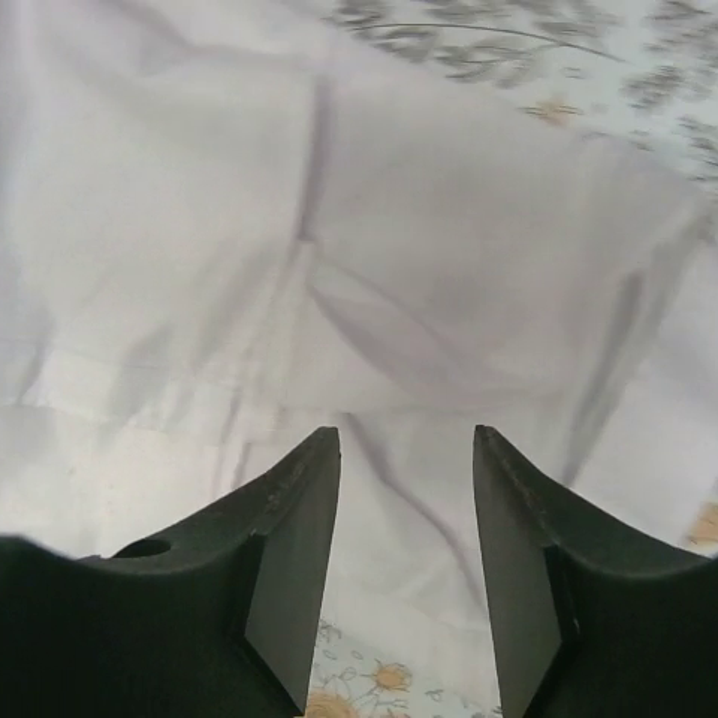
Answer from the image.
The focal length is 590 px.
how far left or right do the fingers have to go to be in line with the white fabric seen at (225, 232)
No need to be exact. 0.08m to the left, more or less.
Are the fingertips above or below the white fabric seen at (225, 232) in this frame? The fingertips appear below the white fabric seen at (225, 232) in the frame.
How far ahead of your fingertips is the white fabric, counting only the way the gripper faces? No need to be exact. Around 0.12m forward.
